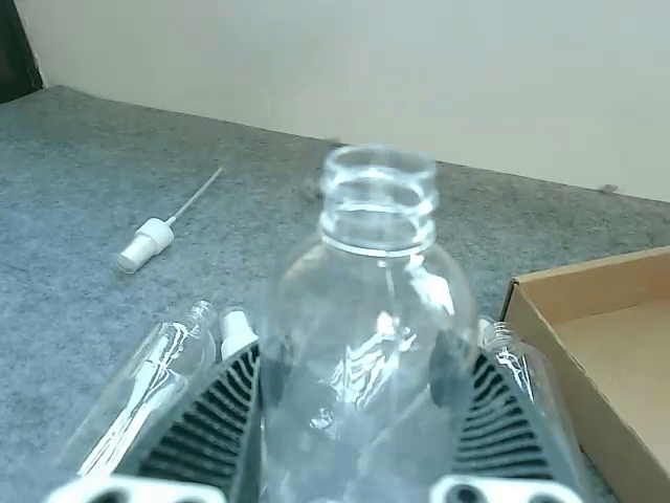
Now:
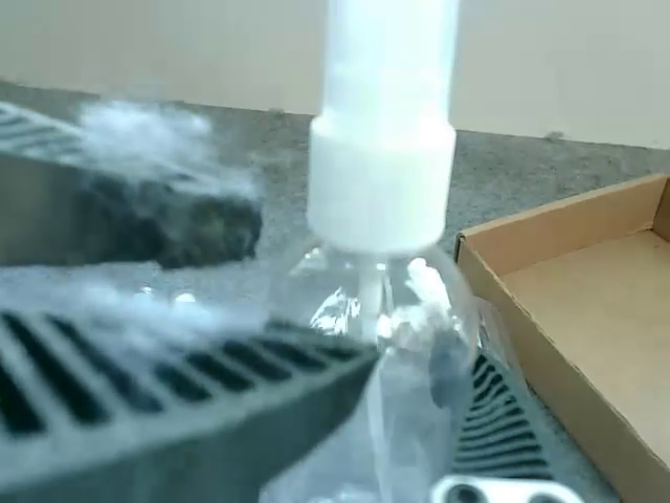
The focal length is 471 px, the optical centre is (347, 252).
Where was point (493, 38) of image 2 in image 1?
[554, 88]
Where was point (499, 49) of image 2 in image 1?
[559, 100]
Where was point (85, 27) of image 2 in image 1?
[158, 47]
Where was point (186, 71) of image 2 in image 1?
[248, 96]
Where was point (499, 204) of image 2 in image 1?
[550, 253]
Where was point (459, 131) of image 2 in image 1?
[509, 175]
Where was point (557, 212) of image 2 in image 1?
[614, 267]
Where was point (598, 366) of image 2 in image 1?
[648, 429]
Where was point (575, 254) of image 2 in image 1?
[627, 311]
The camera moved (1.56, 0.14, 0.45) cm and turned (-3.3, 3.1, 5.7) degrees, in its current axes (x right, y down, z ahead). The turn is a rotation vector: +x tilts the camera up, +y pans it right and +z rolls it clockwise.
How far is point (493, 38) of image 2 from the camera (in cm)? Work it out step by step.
In image 1: (554, 88)
Lens distortion: small
Without the rotation = (554, 88) rotated by (3.3, -3.1, -5.7) degrees = (510, 42)
Parallax in x = 510 - 493 = 17 px
Pixels from centre = 510 - 347 = 163 px
Depth = (focal length · move right - pixels from centre · move ahead) / parallax = (471 · 1.56 - 163 · 0.45) / 17 = (734.76 - 73.35) / 17 = 661.41 / 17 = 38.9 cm
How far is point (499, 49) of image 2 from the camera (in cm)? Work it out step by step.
In image 1: (559, 100)
Lens distortion: small
Without the rotation = (559, 100) rotated by (3.3, -3.1, -5.7) degrees = (516, 54)
Parallax in x = 516 - 499 = 17 px
Pixels from centre = 516 - 347 = 169 px
Depth = (focal length · move right - pixels from centre · move ahead) / parallax = (471 · 1.56 - 169 · 0.45) / 17 = (734.76 - 76.05) / 17 = 658.71 / 17 = 38.7 cm
